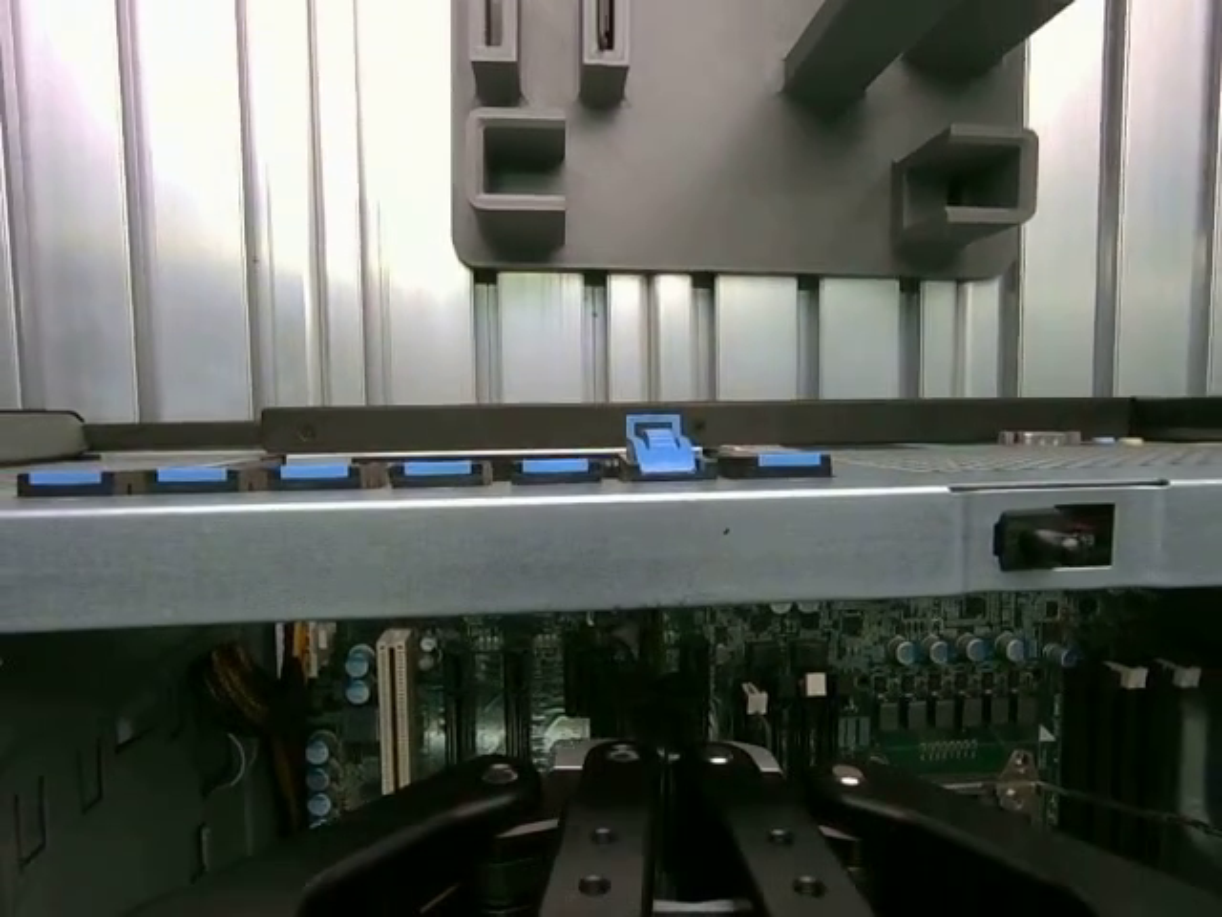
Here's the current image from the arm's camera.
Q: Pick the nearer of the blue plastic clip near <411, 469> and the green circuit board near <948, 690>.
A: The blue plastic clip.
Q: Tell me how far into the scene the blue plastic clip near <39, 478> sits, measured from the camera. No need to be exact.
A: 121 mm.
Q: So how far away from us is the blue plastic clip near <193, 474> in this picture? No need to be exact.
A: 124 mm.
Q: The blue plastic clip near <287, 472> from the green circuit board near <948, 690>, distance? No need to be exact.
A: 246 mm.
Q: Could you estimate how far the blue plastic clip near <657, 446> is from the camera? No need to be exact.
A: 144 mm.
